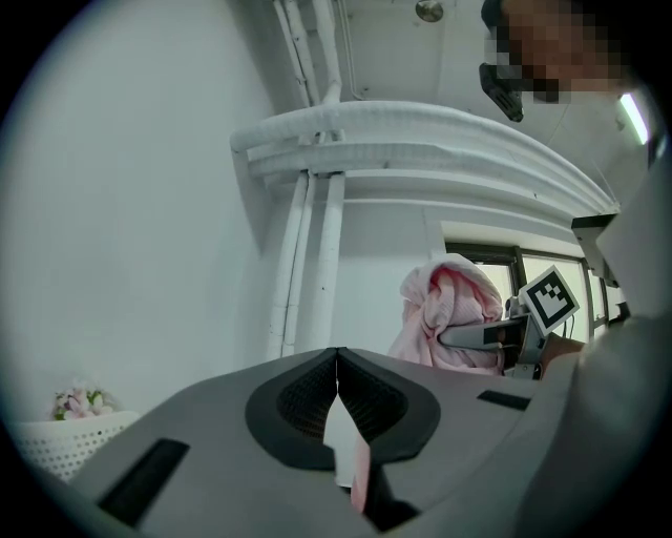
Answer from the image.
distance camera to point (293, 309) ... 64.0 centimetres
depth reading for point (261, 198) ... 94.5 centimetres
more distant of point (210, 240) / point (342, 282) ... point (342, 282)
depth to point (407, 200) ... 90.5 centimetres
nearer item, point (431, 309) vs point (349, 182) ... point (431, 309)
